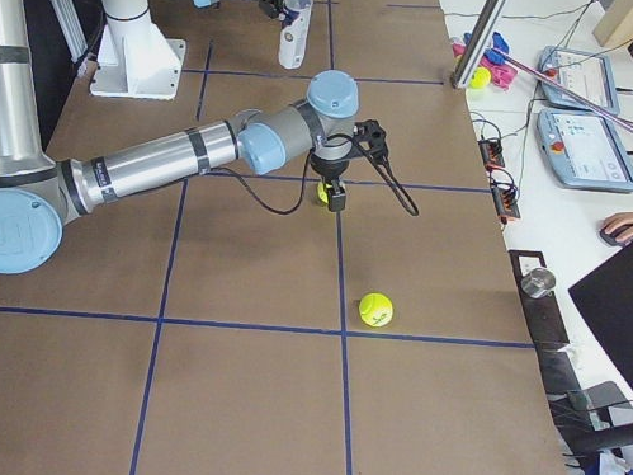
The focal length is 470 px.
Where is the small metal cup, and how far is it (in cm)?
(535, 282), 108.0 cm
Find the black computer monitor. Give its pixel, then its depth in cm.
(615, 304), 89.7 cm
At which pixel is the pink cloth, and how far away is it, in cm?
(504, 75), 160.2 cm
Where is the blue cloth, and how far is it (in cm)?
(500, 45), 170.0 cm
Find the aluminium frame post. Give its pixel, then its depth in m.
(482, 34), 1.282 m
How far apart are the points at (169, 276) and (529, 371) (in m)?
0.787
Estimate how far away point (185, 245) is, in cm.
112.6
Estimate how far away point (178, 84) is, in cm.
143.0
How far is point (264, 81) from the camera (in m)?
1.454
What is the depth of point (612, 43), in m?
1.707
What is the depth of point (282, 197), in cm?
120.7
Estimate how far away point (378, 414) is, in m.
0.916
